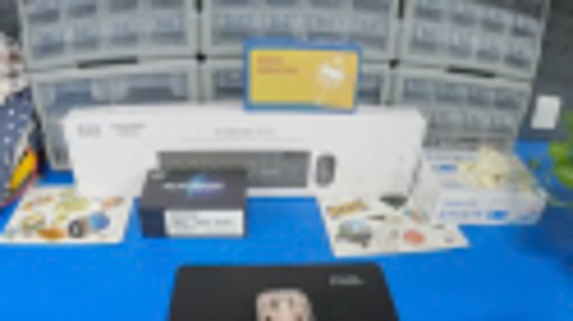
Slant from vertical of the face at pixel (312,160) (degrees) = 2
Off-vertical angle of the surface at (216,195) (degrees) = 86
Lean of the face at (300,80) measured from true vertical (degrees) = 1
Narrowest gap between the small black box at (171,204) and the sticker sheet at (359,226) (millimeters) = 118
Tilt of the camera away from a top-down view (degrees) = 60
